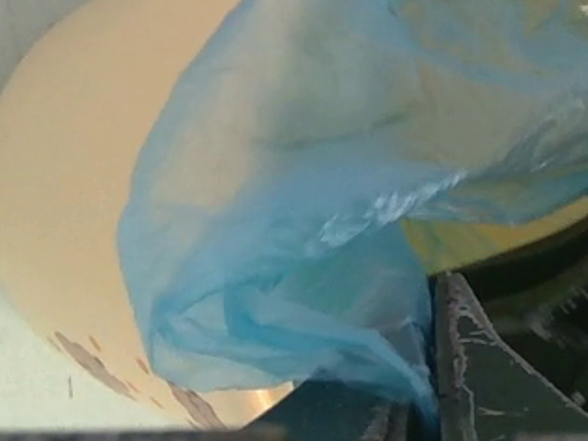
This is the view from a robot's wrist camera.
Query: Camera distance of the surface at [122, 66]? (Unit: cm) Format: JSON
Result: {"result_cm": 28.9}
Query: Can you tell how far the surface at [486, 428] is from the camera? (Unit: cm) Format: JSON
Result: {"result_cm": 7.7}
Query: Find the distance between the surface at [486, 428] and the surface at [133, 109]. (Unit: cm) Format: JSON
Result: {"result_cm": 21.9}
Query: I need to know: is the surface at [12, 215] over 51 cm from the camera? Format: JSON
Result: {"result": false}
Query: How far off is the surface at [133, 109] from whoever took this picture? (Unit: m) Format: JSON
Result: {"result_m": 0.276}
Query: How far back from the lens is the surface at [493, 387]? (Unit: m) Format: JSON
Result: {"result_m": 0.089}
